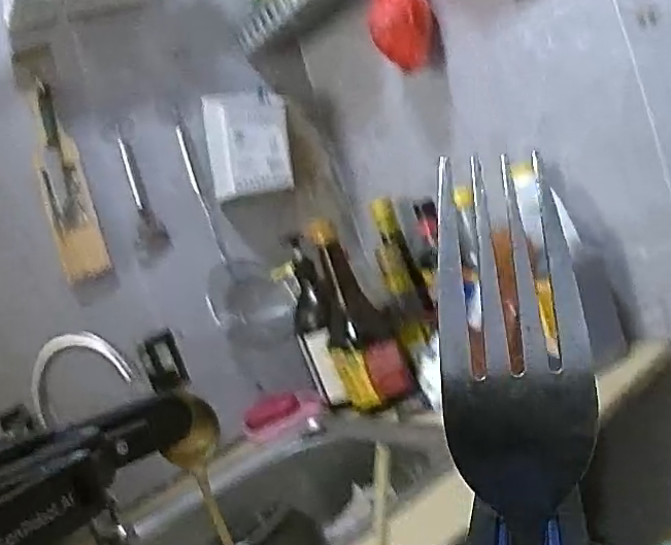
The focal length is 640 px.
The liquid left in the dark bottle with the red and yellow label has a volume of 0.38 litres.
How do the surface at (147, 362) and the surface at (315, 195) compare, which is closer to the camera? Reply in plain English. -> The surface at (147, 362), it seems.
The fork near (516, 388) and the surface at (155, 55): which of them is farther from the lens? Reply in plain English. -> The surface at (155, 55) sits farther back.
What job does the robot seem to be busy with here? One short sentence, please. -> It seems to be handling cutlery at a kitchen sink.
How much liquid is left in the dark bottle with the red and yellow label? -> 0.38 litres
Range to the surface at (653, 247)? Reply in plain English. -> Maybe 26.1in.
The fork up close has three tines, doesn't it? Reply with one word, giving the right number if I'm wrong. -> Four
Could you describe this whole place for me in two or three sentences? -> This is a tilted, slightly blurry view of a kitchen with a metal sink and a pale grey wall. Utensils and a white box hang on the wall, and a group of bottles stands behind the sink. Cutlery and dark gripper parts fill the foreground.
